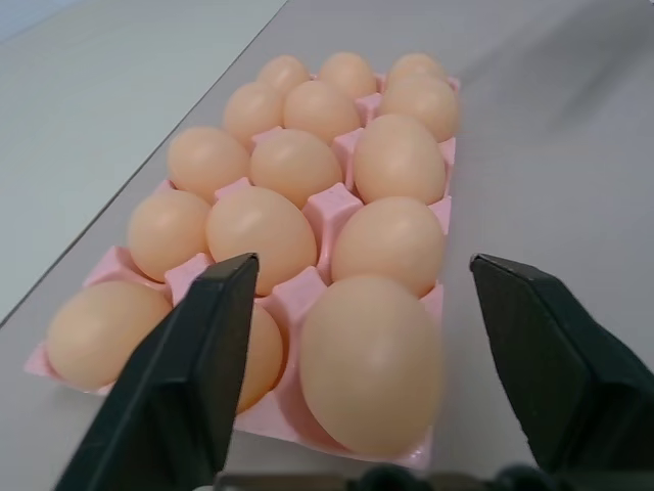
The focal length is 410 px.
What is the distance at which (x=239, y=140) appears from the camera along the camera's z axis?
0.215 metres

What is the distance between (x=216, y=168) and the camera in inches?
7.23

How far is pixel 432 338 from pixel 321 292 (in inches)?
1.81

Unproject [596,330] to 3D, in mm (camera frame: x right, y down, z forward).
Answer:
(45, 14, 67)

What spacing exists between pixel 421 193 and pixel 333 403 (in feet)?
0.303

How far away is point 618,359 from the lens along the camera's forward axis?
6.3 centimetres

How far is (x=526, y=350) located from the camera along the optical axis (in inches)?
3.02

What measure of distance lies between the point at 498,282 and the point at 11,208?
11.52 inches

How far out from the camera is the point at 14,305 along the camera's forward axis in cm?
19.6

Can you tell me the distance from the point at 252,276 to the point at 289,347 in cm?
4.2

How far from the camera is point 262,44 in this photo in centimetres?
39.1

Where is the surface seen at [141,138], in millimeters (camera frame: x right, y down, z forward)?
(-137, -81, 295)

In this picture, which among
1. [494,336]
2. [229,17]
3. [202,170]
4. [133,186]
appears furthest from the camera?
[229,17]

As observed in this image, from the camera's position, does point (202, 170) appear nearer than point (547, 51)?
Yes

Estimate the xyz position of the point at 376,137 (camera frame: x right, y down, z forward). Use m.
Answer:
(0.020, -0.045, 0.165)

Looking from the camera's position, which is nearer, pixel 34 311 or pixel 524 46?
pixel 34 311

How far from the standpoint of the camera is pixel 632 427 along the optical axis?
0.196ft

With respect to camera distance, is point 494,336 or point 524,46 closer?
point 494,336

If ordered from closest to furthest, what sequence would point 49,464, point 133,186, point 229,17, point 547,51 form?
point 49,464 → point 133,186 → point 547,51 → point 229,17

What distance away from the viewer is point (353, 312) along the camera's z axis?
0.343 ft

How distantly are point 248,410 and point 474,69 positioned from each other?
0.295 metres

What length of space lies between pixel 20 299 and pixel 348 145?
0.180 meters

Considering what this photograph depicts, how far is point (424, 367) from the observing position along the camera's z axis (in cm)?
9.9
